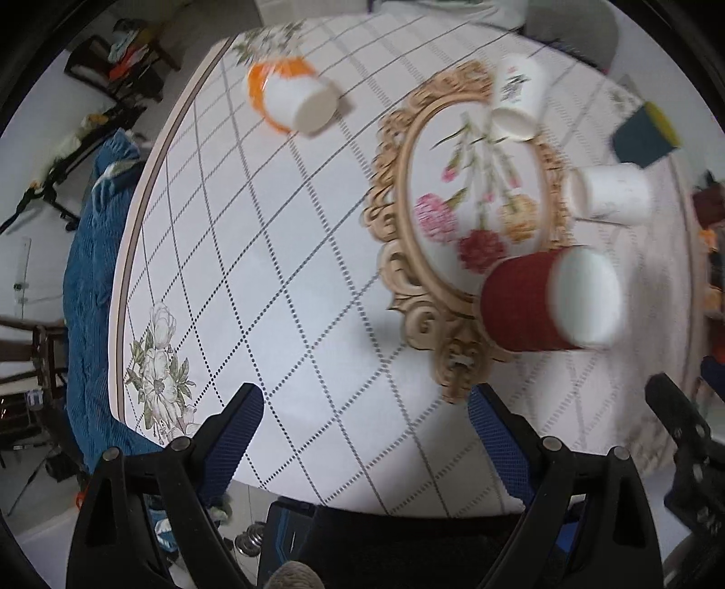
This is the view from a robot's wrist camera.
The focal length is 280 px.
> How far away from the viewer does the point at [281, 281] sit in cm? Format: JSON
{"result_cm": 25.0}
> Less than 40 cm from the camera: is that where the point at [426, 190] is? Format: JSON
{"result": true}
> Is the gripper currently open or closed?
The gripper is open.
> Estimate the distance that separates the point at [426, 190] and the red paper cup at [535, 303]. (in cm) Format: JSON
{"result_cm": 15.0}
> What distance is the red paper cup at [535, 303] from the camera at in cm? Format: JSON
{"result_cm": 14.6}
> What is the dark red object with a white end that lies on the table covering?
It is a cup.
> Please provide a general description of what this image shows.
The image shows a robotic gripper positioned above a table with a patterned floral covering, on which several cups of different colours are placed.
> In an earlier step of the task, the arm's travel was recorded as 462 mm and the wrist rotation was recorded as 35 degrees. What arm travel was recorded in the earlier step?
462 mm
